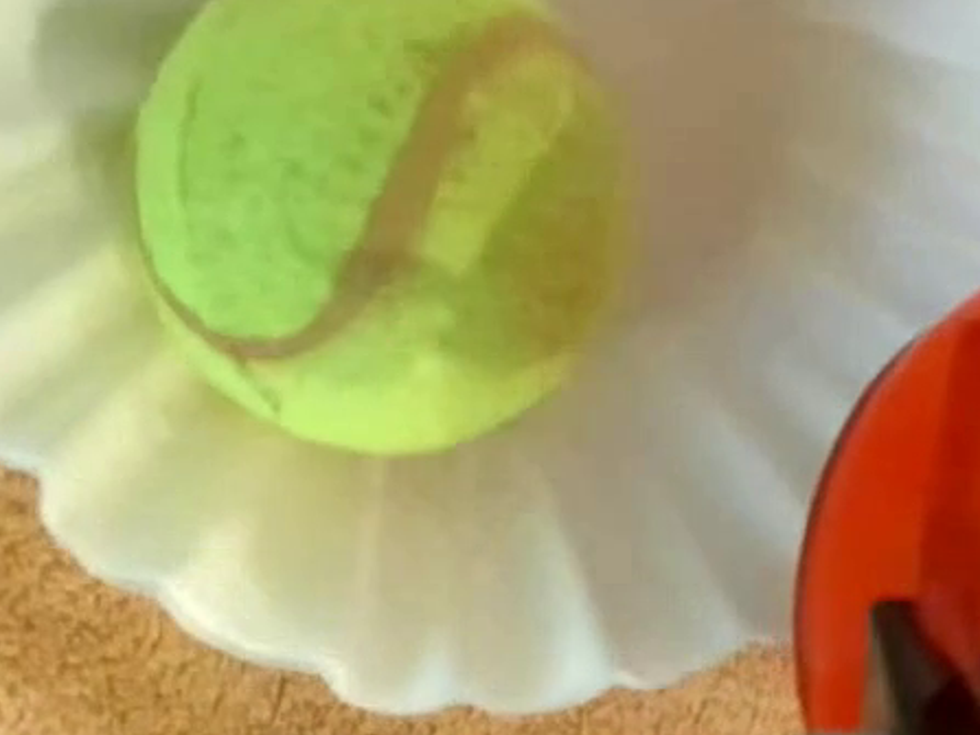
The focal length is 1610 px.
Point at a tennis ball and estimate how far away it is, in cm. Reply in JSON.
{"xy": [382, 209], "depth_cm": 18.7}
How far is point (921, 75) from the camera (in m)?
0.22
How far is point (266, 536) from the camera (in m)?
0.22
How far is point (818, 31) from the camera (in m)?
0.23
